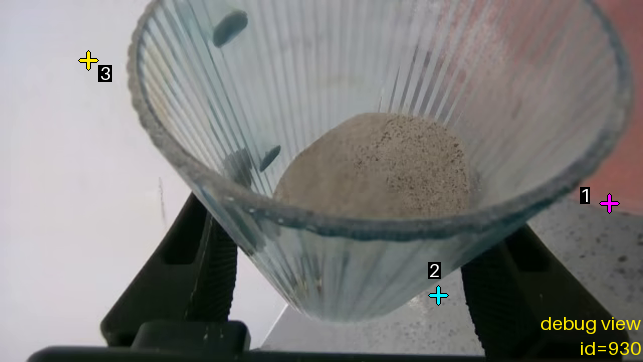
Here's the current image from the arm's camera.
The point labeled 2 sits 292 mm from the camera.
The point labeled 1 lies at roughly 110 mm from the camera.
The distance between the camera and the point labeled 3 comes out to 261 mm.
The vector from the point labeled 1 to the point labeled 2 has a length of 207 mm.
